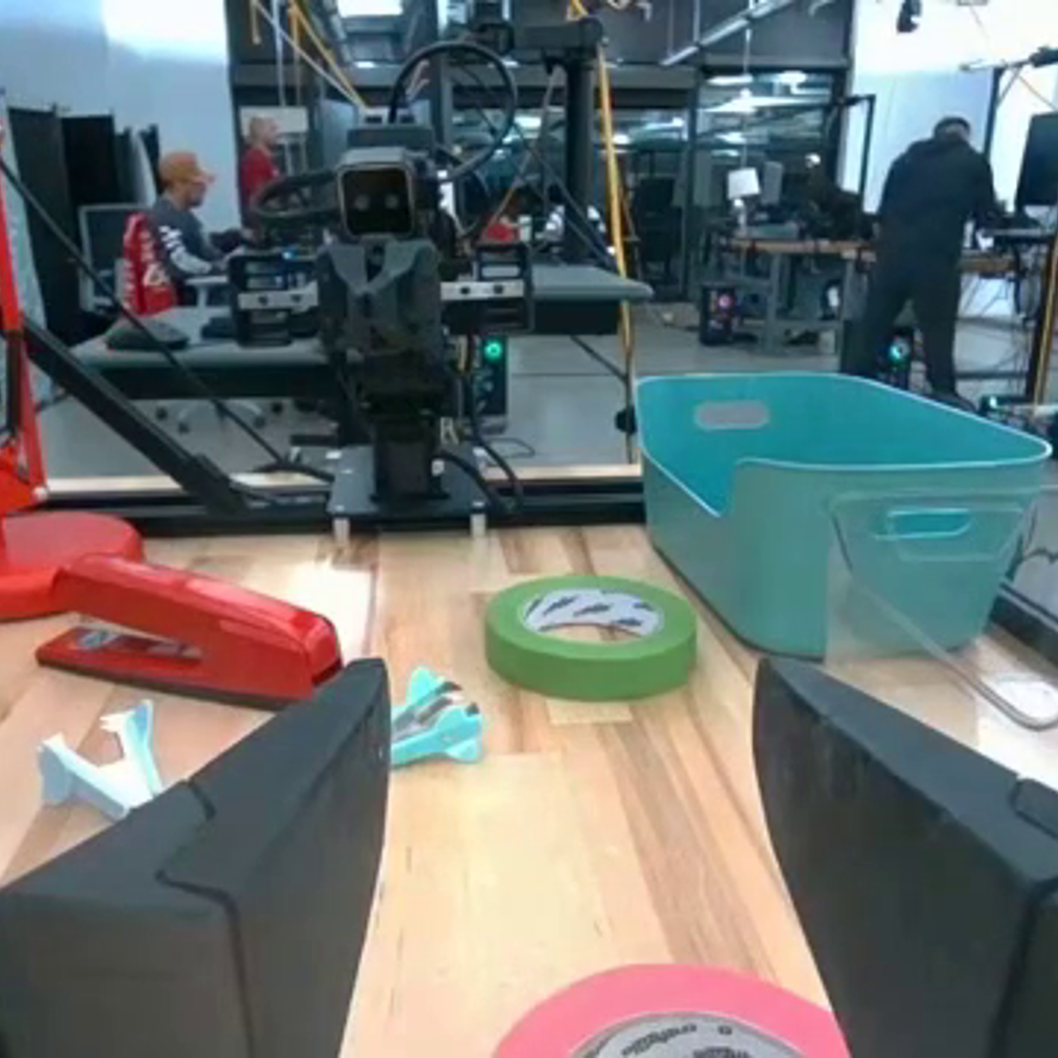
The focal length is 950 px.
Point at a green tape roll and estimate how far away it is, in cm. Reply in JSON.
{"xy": [639, 665], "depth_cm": 49.6}
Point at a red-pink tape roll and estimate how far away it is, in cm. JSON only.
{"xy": [648, 1012], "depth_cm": 27.8}
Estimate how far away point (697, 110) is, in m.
5.51
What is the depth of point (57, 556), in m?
0.63
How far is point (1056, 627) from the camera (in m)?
0.55
